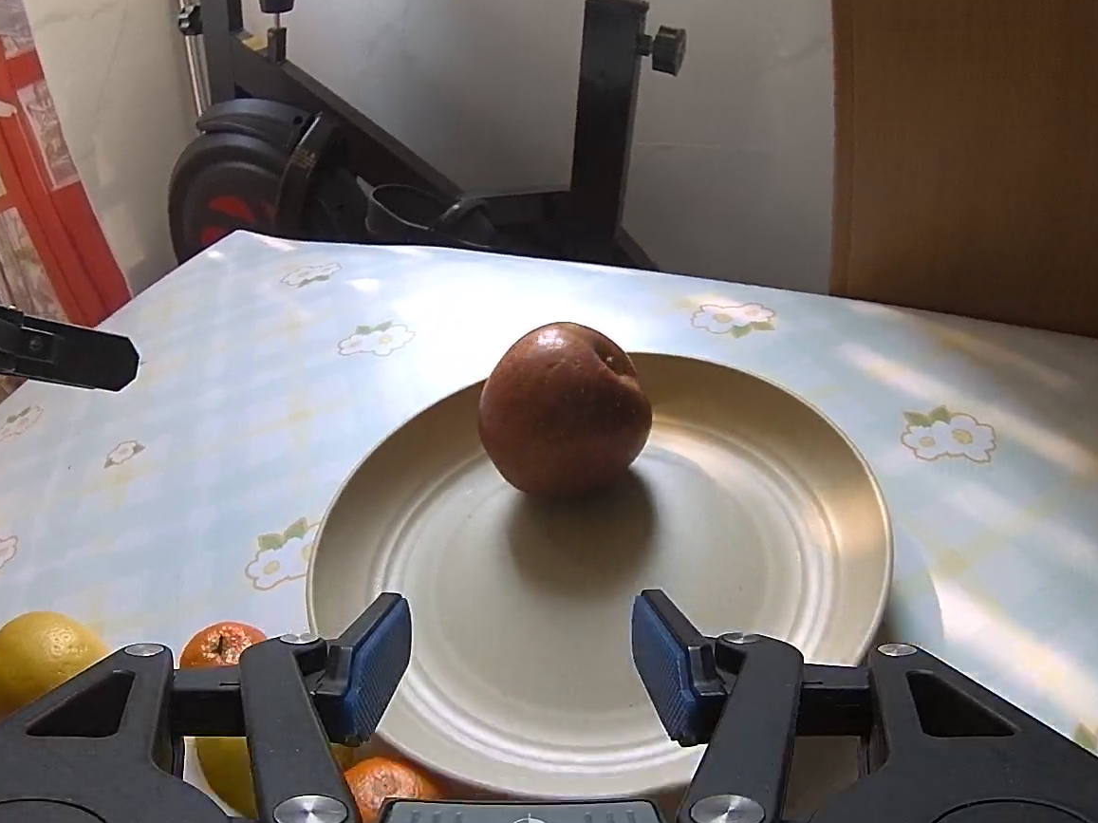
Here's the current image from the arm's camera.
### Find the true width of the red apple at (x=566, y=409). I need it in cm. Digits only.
5.9

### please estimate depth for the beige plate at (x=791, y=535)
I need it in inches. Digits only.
9.3

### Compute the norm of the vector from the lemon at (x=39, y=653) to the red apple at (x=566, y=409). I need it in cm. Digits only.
20.0

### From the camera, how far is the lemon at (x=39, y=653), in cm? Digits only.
19.0

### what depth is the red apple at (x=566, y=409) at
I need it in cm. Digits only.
23.9

